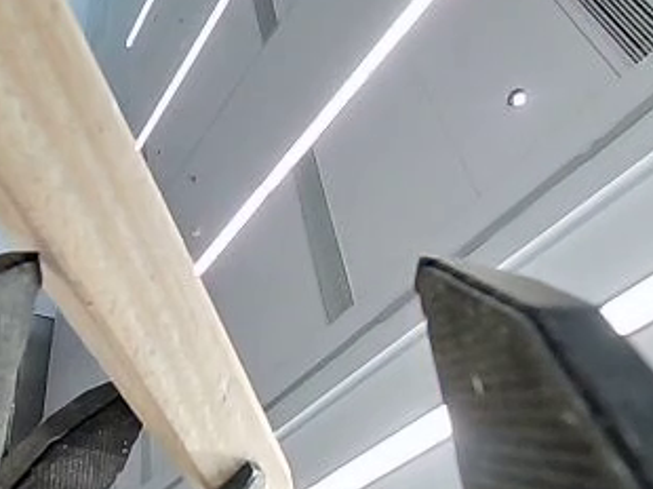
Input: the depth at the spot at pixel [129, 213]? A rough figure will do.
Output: 4 in.
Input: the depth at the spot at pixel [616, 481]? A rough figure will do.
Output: 2 in.
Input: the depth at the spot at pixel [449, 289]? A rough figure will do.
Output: 4 in.
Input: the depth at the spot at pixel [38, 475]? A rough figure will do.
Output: 6 in.
